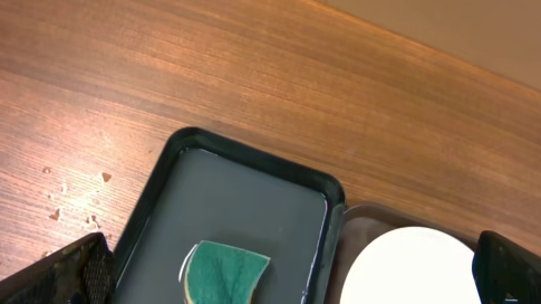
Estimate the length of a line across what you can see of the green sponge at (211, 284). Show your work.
Actual span ≈ 7.0 cm
Opposite edges: (180, 277), (253, 295)
Span in pixels = √((253 − 180)² + (295 − 277)²) = 75 px
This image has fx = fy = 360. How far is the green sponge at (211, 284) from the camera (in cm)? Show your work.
Distance = focal length × actual span ÷ span in pixels = 360 × 7.0 ÷ 75 = 33.6 cm
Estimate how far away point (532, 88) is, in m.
0.551
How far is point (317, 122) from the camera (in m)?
0.447
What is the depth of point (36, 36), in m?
0.420
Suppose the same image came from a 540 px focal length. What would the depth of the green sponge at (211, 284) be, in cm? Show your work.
Distance = focal length × actual span ÷ span in pixels = 540 × 7.0 ÷ 75 = 50.4 cm
